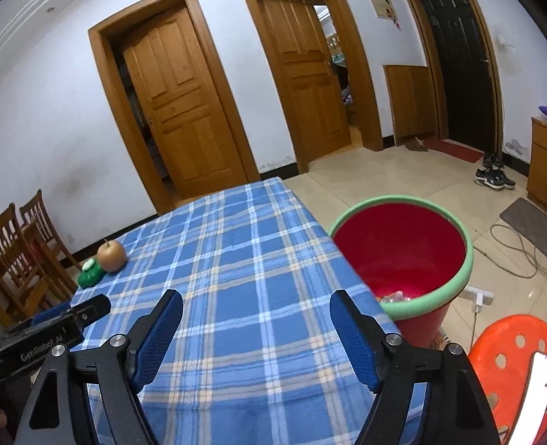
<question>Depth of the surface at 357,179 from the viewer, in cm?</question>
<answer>About 174.1 cm from the camera.</answer>
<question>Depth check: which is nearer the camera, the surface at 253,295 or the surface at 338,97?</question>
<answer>The surface at 253,295 is closer.</answer>
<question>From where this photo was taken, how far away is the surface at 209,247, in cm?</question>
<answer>Roughly 39.5 cm.</answer>
